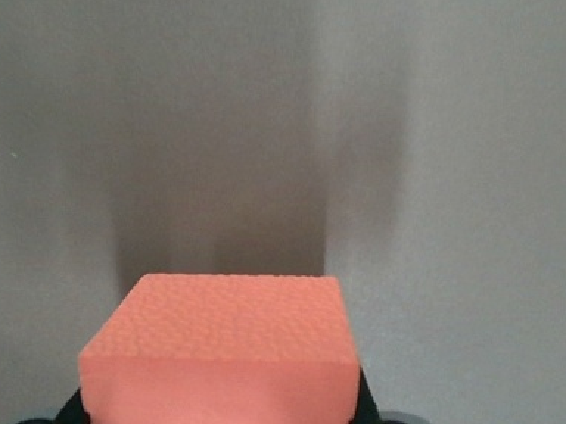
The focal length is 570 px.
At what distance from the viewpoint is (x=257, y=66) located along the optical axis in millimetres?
181

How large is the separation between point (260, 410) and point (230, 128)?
0.09 metres

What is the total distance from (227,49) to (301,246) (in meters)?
0.07

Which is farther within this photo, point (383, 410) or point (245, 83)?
point (383, 410)

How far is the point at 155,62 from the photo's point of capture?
0.589 ft

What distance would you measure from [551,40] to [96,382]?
166 millimetres

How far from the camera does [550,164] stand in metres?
0.19

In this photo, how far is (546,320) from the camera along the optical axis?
0.658 feet

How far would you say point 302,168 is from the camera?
0.19m

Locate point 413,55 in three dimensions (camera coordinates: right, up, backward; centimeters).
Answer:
(4.1, 5.0, -18.1)

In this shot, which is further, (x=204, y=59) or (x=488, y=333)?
(x=488, y=333)

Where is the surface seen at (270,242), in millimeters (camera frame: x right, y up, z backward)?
(-4, -10, -193)

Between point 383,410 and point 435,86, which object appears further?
point 383,410

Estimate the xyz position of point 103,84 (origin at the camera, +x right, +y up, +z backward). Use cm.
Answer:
(-5.8, 4.1, -18.1)

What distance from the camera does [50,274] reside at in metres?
0.19

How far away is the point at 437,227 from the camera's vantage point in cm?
19.3

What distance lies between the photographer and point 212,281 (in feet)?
0.53

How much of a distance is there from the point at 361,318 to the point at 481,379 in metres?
0.05

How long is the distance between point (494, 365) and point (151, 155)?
0.455ft

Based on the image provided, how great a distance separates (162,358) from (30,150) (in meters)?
0.10

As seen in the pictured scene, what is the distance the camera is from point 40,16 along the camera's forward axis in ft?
0.58
